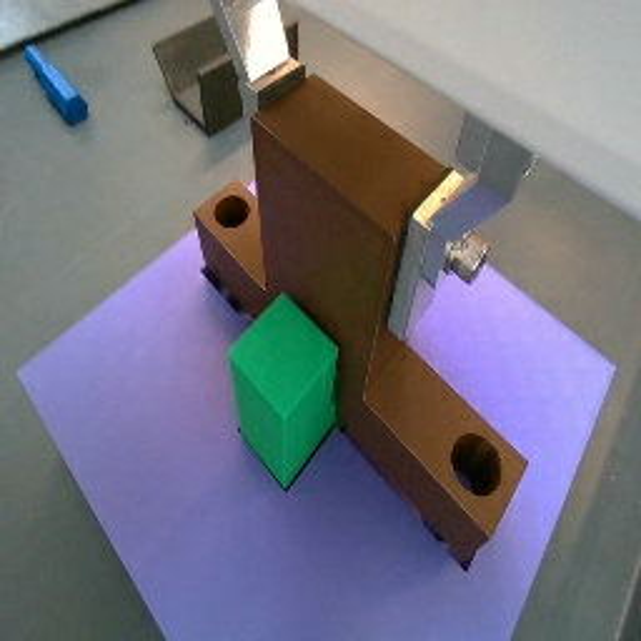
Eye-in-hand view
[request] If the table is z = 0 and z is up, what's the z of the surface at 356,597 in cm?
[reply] 5.4 centimetres.
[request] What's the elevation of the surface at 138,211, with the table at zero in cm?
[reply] 0.0 centimetres.
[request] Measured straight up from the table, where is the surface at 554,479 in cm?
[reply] 5.3 centimetres.
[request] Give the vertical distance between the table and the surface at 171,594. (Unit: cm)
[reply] 5.4 centimetres.
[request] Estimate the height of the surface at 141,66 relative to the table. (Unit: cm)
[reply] 0.0 centimetres.
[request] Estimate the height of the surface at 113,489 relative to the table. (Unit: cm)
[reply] 5.4 centimetres.
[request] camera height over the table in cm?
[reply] 23.3 centimetres.
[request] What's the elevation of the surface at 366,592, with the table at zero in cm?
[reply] 5.4 centimetres.
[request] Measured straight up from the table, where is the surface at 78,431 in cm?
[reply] 5.4 centimetres.
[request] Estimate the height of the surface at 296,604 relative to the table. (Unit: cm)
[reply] 5.4 centimetres.
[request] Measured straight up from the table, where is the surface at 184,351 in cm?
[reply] 5.4 centimetres.
